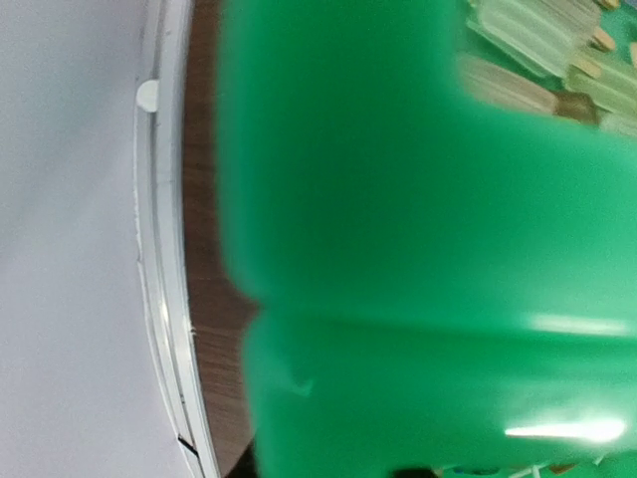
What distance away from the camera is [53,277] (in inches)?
4.72

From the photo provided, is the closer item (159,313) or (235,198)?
(235,198)

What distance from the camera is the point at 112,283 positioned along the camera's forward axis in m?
0.156

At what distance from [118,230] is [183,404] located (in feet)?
0.452

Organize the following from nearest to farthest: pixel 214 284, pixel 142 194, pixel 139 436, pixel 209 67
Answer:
1. pixel 209 67
2. pixel 214 284
3. pixel 142 194
4. pixel 139 436

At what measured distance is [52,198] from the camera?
0.112 m

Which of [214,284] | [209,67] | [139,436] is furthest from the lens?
[139,436]

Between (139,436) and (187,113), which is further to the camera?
(139,436)

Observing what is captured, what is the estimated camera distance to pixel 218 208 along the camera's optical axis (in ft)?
0.339

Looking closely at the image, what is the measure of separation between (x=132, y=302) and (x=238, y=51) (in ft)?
0.497

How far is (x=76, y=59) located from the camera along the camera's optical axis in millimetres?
102

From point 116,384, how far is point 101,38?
0.188m

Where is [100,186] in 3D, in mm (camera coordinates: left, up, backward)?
(111, 30, -136)

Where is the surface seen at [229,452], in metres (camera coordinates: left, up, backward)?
(0.050, -0.105, -0.146)

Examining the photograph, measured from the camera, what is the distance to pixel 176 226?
108mm

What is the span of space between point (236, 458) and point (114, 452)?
93 millimetres

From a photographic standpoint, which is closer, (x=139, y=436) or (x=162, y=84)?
(x=162, y=84)

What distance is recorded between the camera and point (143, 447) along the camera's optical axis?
18.5 centimetres

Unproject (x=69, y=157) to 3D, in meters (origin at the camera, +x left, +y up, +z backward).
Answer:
(0.115, 0.041, -0.115)

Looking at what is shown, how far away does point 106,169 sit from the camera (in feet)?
0.449

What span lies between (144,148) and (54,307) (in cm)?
9.2

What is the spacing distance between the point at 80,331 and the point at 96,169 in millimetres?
82

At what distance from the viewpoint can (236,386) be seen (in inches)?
5.01
